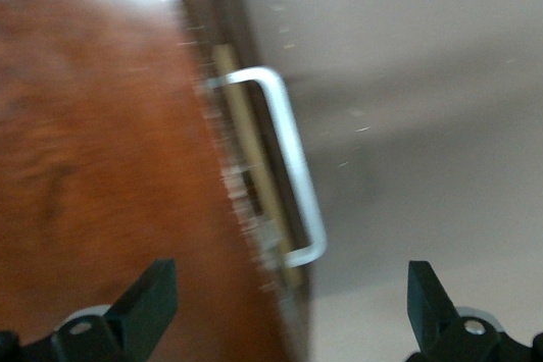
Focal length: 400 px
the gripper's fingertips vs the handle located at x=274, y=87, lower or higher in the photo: Lower.
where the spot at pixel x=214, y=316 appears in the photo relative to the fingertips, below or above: Below.
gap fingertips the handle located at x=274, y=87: 6 inches.
